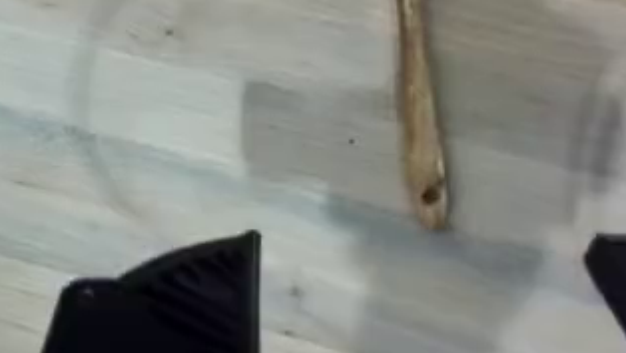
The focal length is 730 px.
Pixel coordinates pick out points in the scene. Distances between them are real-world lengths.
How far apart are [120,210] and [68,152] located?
0.044 metres

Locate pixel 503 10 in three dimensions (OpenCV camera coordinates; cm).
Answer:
(9.4, -8.2, 37.1)

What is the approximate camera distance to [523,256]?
0.401m

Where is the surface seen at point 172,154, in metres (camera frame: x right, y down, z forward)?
(-0.079, -0.012, 0.402)

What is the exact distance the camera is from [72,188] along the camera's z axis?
0.412m

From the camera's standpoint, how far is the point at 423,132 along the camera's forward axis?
377 millimetres

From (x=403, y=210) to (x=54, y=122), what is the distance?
0.201m

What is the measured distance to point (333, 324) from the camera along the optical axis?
1.381 feet

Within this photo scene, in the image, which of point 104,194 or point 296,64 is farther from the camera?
point 104,194

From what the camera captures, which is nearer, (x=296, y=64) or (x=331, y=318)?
(x=296, y=64)

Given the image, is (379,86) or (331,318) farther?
(331,318)

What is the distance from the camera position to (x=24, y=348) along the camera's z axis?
441 millimetres

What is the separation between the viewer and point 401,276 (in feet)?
1.345

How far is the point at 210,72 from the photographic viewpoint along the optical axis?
1.278 feet

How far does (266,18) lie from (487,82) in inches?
4.67

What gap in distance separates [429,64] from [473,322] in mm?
146

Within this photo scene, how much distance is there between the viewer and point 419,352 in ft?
1.381

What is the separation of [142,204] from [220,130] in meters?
0.064

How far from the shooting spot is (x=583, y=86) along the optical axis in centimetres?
37.7

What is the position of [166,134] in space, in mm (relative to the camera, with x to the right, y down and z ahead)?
(-82, -23, 400)
